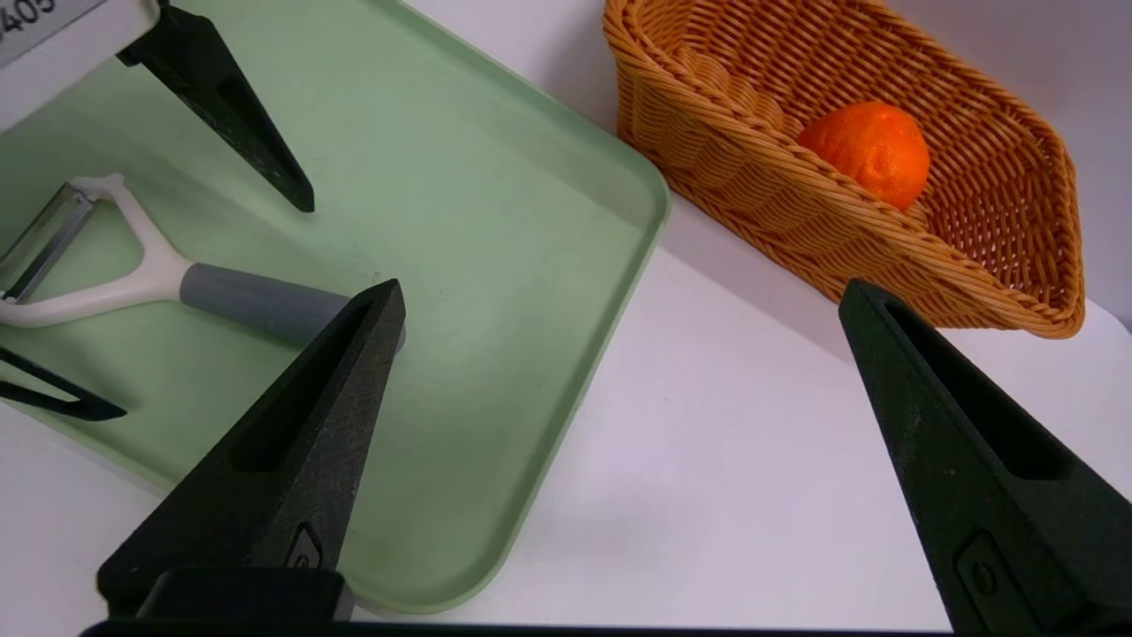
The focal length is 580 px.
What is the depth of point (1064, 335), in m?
0.281
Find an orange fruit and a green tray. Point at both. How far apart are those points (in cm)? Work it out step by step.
Orange fruit: pixel (867, 138), depth ~ 30.8 cm
Green tray: pixel (489, 202), depth ~ 30.2 cm
Gap in the image plane ~ 20.6 cm
Depth gap = 30.8 - 30.2 = 0.6 cm
Total distance = sqrt(gap in the image plane**2 + depth gap**2) = sqrt(20.6**2 + 0.6**2) = 20.6 cm
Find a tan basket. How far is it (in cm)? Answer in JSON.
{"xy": [737, 69], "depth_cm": 41.2}
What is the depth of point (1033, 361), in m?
0.405
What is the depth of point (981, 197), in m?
0.387
